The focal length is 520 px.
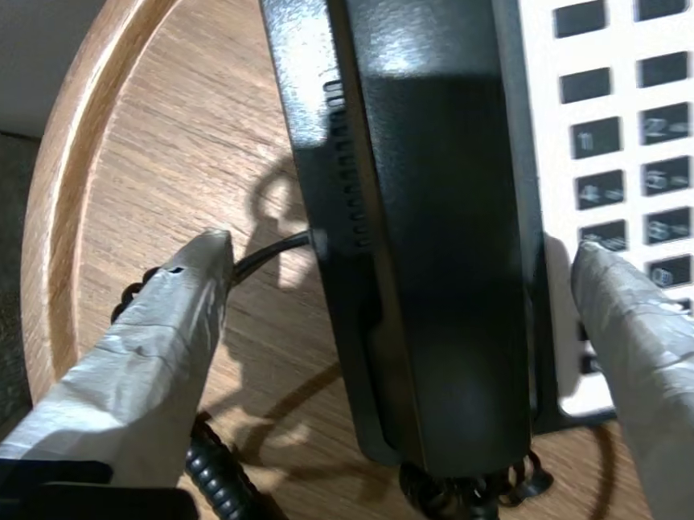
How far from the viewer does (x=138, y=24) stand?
0.189m

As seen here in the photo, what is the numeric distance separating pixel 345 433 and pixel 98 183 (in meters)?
0.138

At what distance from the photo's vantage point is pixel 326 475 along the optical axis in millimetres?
220

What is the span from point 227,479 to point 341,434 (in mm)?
49

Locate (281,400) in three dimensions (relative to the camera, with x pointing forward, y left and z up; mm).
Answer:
(213, 26, -57)

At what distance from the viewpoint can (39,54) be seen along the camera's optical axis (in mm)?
414

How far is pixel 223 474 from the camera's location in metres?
0.208

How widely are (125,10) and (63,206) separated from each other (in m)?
0.075

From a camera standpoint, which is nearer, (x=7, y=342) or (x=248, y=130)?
(x=248, y=130)

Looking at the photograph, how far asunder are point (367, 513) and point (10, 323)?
375 millimetres

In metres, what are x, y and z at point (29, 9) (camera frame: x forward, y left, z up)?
(0.363, 0.214, 0.169)

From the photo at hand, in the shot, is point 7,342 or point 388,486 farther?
point 7,342

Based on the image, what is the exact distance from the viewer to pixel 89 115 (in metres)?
0.196

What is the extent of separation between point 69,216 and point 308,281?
9.5 cm

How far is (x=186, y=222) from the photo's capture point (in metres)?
0.203

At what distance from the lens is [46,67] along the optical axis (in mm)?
437

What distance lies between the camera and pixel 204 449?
206 mm

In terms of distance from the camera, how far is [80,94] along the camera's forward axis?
193 millimetres

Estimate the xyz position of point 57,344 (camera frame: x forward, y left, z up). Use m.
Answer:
(0.203, 0.111, -0.033)

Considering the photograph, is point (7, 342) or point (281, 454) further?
point (7, 342)

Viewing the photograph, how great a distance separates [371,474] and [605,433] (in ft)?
0.317
